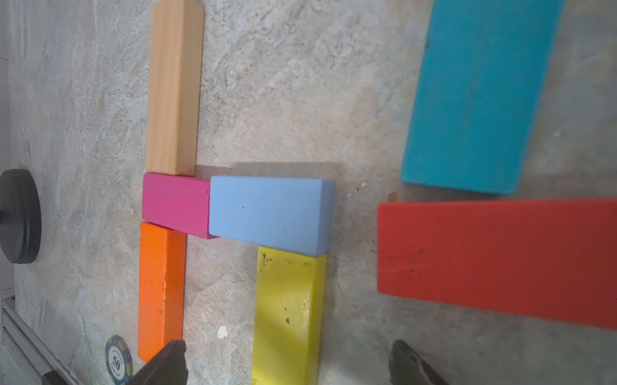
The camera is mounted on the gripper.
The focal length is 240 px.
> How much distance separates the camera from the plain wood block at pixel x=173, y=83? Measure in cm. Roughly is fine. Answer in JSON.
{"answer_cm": 13}
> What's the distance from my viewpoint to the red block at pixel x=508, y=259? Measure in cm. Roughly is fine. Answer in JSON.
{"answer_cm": 7}
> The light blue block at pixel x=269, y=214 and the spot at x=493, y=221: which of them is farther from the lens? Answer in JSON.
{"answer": "light blue block at pixel x=269, y=214"}
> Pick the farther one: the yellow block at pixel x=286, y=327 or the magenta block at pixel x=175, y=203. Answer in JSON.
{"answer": "magenta block"}
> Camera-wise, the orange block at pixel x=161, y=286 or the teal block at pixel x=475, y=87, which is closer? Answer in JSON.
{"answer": "teal block"}
